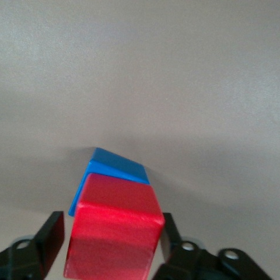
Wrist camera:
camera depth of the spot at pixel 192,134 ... 0.221 metres
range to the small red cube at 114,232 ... 0.126 metres
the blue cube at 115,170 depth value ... 0.176 metres
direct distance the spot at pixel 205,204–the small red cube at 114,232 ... 0.138 metres
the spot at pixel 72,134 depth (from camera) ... 0.212 metres
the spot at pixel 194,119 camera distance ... 0.218 metres
